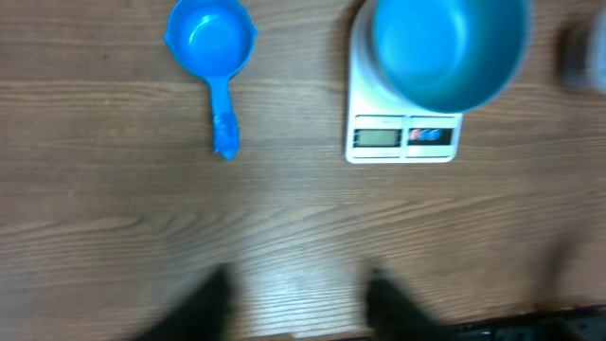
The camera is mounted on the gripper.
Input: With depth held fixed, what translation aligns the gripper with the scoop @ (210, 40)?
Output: Left 0.109 m, up 0.052 m
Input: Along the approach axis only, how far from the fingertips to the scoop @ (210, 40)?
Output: About 0.318 m
